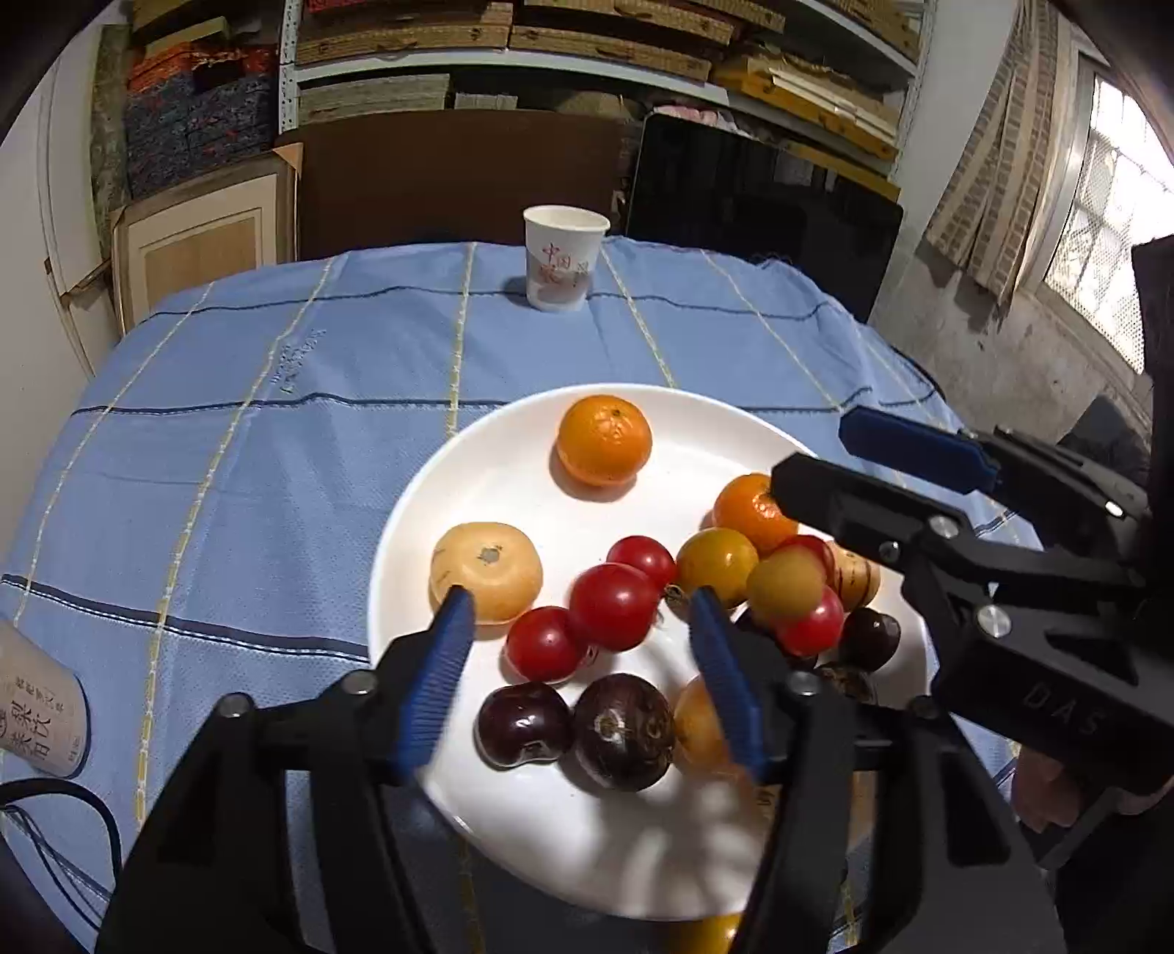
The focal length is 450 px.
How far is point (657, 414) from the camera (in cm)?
25.5
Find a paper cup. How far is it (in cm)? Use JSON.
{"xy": [563, 257], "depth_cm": 33.6}
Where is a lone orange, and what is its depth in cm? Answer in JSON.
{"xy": [604, 439], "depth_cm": 21.1}
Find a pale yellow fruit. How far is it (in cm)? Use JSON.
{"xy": [489, 569], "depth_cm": 15.8}
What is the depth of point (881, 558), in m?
0.085
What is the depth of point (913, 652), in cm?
16.7
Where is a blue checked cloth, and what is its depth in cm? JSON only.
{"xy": [294, 441], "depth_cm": 23.2}
